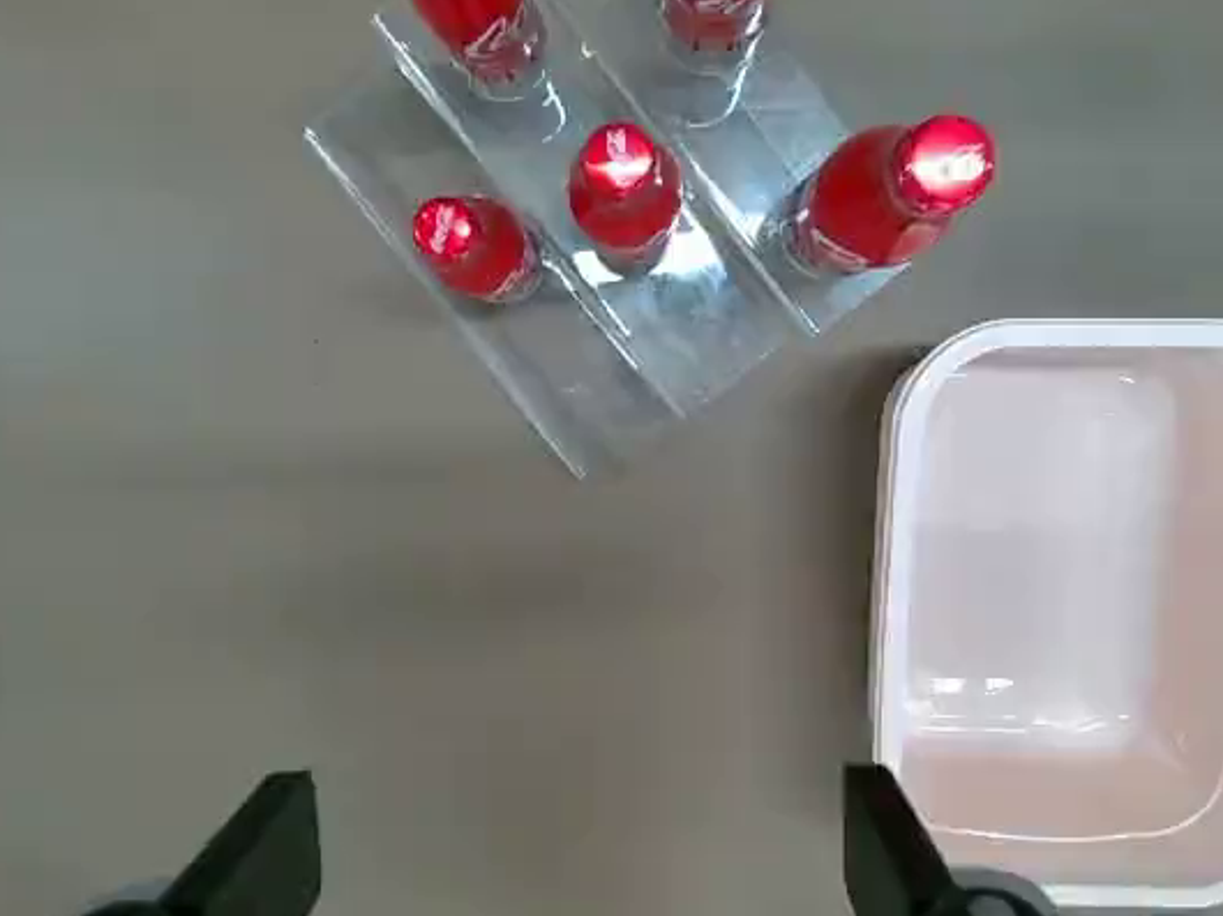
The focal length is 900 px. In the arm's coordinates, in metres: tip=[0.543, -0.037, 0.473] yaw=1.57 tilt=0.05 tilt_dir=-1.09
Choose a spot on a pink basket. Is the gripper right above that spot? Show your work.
Pink basket: pixel (903, 573)
Going straight down, the gripper lands at: (657, 447)
Error right in the image ≈ 0.136 m
Error up in the image ≈ -0.052 m
Image right, in the arm's axes = (cos(yaw), sin(yaw)) = (cos(1.57), sin(1.57)) = (0.001, 1.000)
Image up, in the arm's axes = (-sin(yaw), cos(yaw)) = (-1.000, 0.001)
Move = error right × image right + error up × image up = 0.136 × (0.001, 1.000) + (-0.052) × (-1.000, 0.001) = (0.052, 0.136) m
Target = tip + move = (0.543, -0.037) + (0.052, 0.136) = (0.595, 0.099) m
Distance to move = √(0.052² + 0.136²) = 0.146 m
Lined up (within 0.02 m)? 0.146 ≥ 0.02, so no
